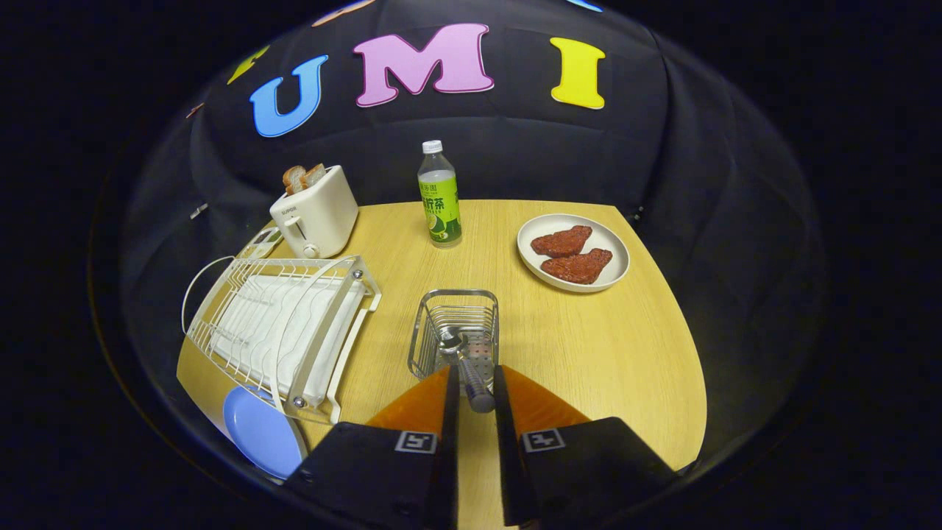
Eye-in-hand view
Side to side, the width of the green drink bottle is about 0.058 metres.
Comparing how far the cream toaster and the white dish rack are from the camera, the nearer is the white dish rack.
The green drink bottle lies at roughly 0.355 metres from the camera.
